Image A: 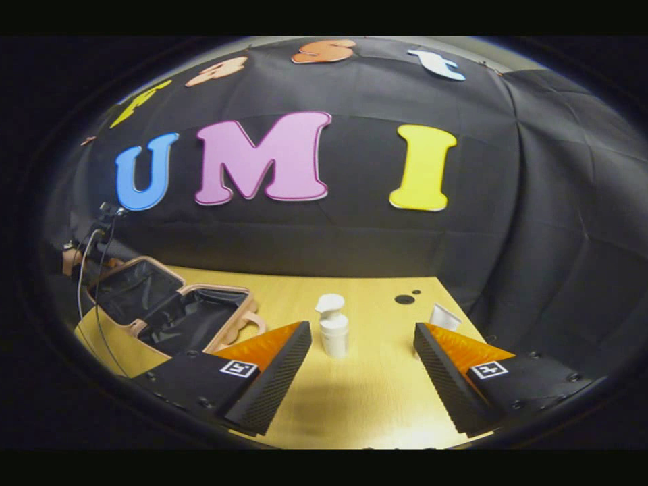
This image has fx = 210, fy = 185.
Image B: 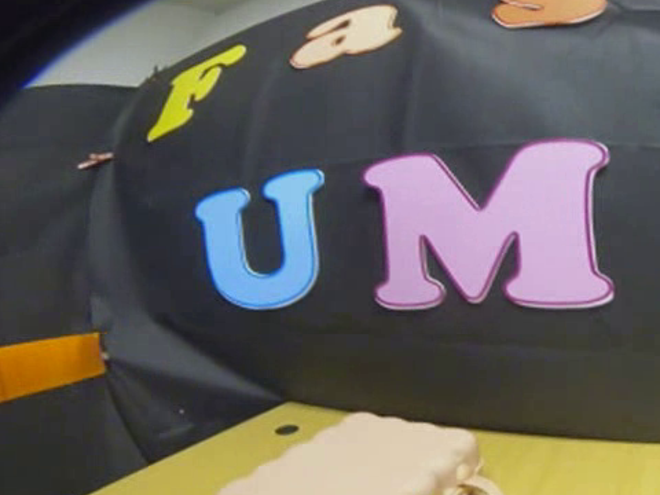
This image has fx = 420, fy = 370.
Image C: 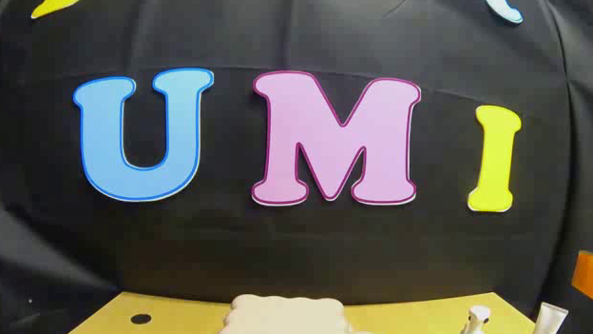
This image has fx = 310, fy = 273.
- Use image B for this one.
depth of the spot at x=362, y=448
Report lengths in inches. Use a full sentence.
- Measured from the camera, the spot at x=362, y=448 is 16.3 inches away.
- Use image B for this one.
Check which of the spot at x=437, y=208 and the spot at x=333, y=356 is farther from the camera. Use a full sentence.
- Comparing the spot at x=333, y=356 and the spot at x=437, y=208, the more distant object is the spot at x=333, y=356.
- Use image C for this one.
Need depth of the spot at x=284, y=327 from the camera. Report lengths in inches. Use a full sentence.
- The camera sees the spot at x=284, y=327 at a depth of 16.1 inches.
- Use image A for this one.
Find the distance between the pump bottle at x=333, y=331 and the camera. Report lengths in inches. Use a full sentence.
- The pump bottle at x=333, y=331 is at a depth of 11.0 inches.
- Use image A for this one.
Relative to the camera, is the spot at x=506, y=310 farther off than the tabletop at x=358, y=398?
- Yes
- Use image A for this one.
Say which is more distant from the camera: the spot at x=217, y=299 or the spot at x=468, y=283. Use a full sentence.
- Looking at the spot at x=217, y=299 and the spot at x=468, y=283, the one further back is the spot at x=468, y=283.
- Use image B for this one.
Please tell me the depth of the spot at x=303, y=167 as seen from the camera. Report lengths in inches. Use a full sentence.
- The distance between the camera and the spot at x=303, y=167 comes out to 27.7 inches.
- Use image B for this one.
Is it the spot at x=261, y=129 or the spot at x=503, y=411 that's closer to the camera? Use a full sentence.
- When the spot at x=261, y=129 and the spot at x=503, y=411 are compared by distance to the camera, the closer is the spot at x=503, y=411.
